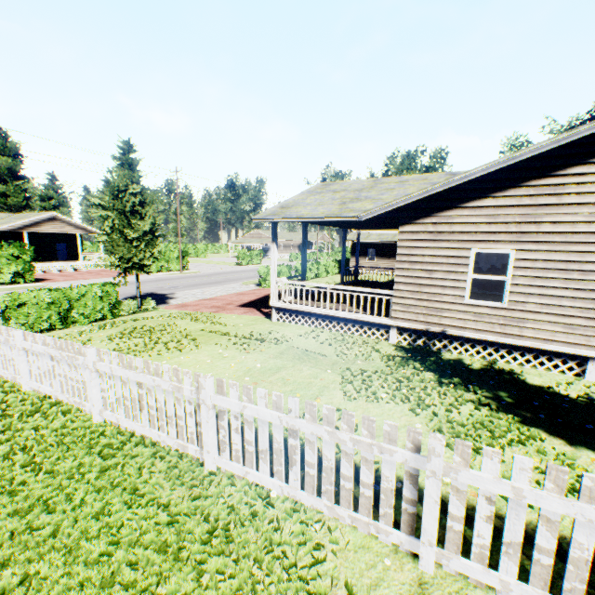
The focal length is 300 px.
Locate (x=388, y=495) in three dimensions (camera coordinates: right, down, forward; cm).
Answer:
(81, 177, 266)

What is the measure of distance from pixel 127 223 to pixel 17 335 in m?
10.5

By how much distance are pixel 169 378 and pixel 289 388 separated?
2.52 m

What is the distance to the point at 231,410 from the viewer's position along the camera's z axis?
11.2 ft

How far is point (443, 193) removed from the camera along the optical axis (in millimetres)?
8734

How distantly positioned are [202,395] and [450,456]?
10.7 ft

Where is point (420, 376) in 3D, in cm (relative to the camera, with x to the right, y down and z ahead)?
(258, 164, 622)

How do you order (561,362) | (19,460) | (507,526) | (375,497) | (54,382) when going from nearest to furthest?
(507,526), (375,497), (19,460), (54,382), (561,362)

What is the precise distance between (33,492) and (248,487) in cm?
250

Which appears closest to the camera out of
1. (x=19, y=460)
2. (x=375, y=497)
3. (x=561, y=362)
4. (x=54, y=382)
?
(x=375, y=497)

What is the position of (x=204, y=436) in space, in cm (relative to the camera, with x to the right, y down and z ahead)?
(-111, 166, 356)

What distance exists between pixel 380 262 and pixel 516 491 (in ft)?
112

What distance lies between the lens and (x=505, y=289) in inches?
328

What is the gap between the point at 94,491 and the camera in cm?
341

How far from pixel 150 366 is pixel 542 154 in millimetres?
9971

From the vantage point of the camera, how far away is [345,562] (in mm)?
2570

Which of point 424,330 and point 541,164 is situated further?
point 424,330

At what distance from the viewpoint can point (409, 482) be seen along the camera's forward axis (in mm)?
2549

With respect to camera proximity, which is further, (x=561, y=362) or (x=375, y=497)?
(x=561, y=362)

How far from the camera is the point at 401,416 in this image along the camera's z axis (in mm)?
4793

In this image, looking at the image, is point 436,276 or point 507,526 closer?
point 507,526

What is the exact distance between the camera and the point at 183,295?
2177 centimetres

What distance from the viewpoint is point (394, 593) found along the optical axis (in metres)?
2.34
